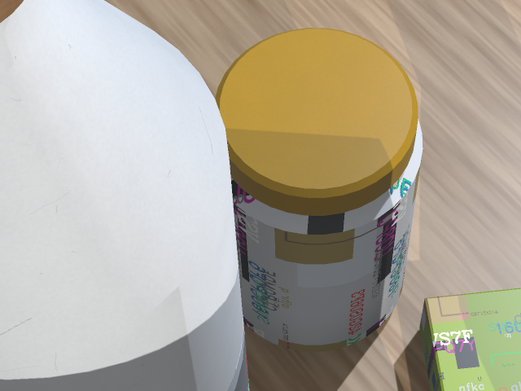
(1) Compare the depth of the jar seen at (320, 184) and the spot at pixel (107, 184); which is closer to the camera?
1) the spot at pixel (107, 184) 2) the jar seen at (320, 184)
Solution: 1
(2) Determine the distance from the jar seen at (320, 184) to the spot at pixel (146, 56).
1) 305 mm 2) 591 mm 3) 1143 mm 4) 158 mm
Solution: 4
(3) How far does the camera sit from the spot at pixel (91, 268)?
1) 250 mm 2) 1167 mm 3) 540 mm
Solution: 1
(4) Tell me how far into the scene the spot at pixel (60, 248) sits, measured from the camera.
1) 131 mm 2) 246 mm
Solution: 2
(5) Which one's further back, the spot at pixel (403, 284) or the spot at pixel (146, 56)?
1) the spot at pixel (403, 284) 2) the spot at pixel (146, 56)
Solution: 1
